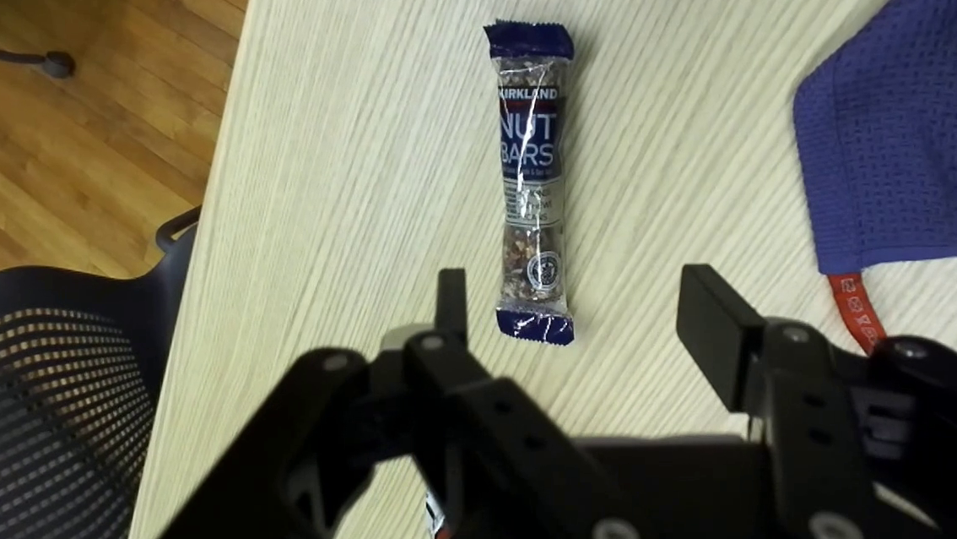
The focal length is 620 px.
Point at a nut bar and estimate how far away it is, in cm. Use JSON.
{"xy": [532, 166], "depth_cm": 30.1}
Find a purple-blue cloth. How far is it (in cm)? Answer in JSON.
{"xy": [912, 123], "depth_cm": 25.3}
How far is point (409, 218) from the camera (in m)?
0.367
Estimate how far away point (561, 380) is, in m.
0.348
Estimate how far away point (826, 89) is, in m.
0.253
